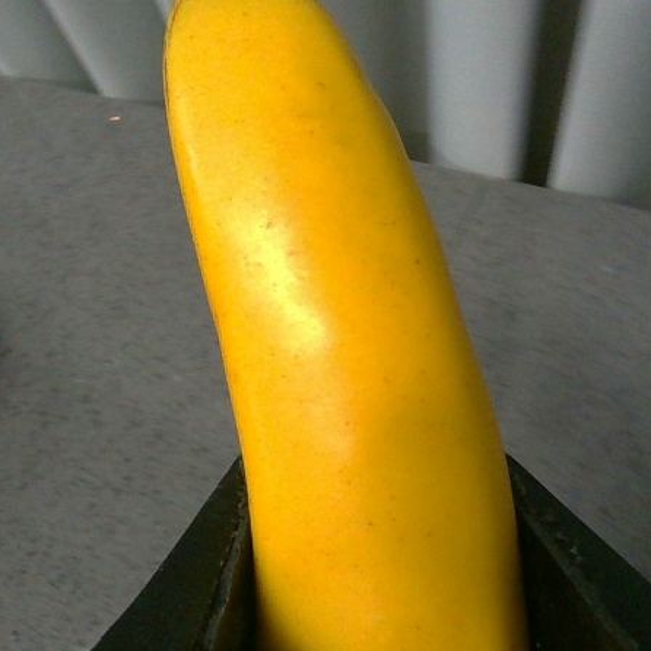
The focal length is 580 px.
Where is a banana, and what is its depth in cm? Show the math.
Location: (339, 356)
Endpoints: (221, 350), (459, 309)
Size in the image = sqrt((459 - 221)**2 + (350 - 309)**2) = 242 px
Actual size ~ 3.2 cm
Distance = focal length * actual size / size in the image = 580 * 3.2 / 242 = 7.7 cm
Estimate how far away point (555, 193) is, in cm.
33.1
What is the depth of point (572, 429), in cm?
26.4
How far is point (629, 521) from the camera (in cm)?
23.8
